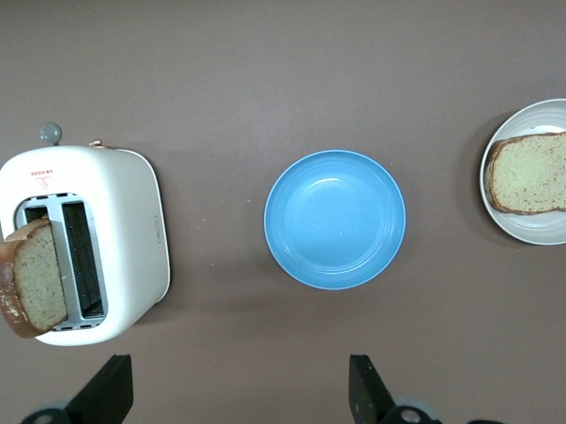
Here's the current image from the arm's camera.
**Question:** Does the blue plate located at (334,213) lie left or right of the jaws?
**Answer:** Right

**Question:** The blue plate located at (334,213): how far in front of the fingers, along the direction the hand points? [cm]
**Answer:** Around 37.7 centimetres

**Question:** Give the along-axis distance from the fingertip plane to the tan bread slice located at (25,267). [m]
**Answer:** Around 0.180 metres

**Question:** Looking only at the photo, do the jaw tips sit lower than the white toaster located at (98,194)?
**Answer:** Yes

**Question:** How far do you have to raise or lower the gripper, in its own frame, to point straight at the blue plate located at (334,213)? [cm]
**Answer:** Up 4.3 centimetres

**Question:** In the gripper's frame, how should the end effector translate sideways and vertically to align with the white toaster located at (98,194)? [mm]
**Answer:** Left 167 millimetres, up 72 millimetres

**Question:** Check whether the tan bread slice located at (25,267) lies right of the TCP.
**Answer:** No

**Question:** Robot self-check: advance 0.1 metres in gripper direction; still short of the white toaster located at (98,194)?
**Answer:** Yes

